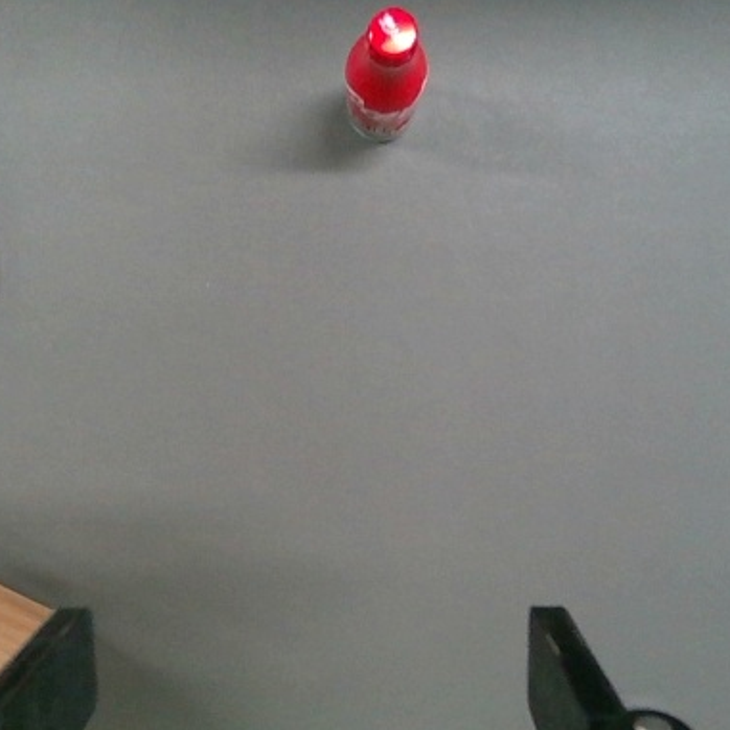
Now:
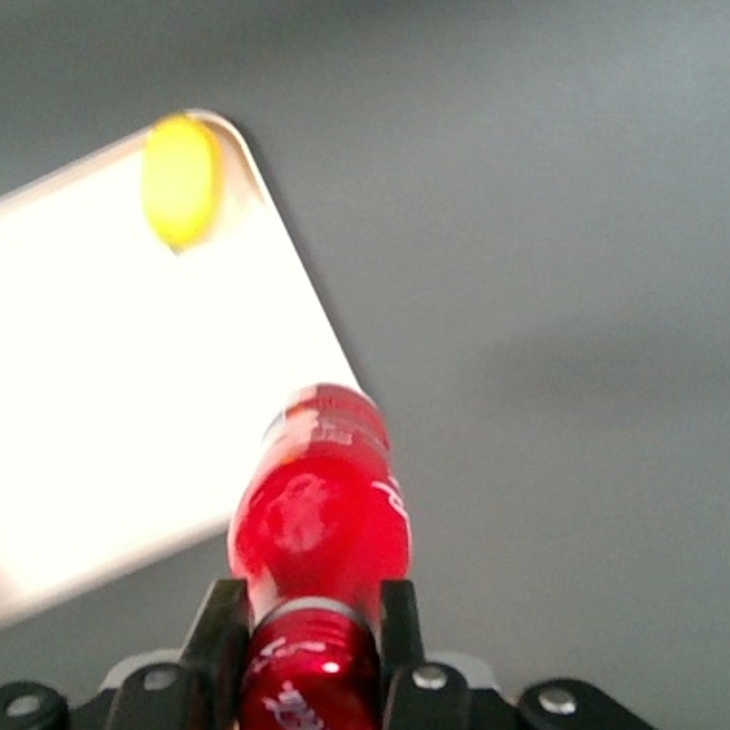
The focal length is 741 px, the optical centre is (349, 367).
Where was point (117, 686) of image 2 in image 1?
on the gripper
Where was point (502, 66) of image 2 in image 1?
[182, 43]
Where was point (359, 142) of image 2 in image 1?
[47, 53]
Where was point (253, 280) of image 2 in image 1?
out of view
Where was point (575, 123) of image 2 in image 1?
[224, 113]
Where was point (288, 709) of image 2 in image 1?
out of view
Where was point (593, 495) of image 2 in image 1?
[134, 421]
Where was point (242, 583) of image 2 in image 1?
on the gripper
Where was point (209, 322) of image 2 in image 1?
out of view
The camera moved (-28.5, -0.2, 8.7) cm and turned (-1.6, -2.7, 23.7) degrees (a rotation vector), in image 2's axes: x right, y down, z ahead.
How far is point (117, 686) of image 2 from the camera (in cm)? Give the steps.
Same point in image 1: it moves with the camera, so can't triangulate
Estimated depth ≈ 10.7 cm
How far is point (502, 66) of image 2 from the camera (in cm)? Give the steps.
Same point in image 1: (182, 43)
Lens distortion: small
Without the rotation = (182, 43) rotated by (1.6, 2.7, -23.7) degrees = (96, 111)
Shift in x = 96 - 502 = -406 px
Pixels from centre = 96 - 349 = -253 px
Depth = (focal length * move right - pixels from centre * move ahead) / shift = (741 * (-28.5) - (-253) * 8.7) / (-406) = (-21118.5 - (-2201.1)) / (-406) = -18917.4 / (-406) = 46.6 cm
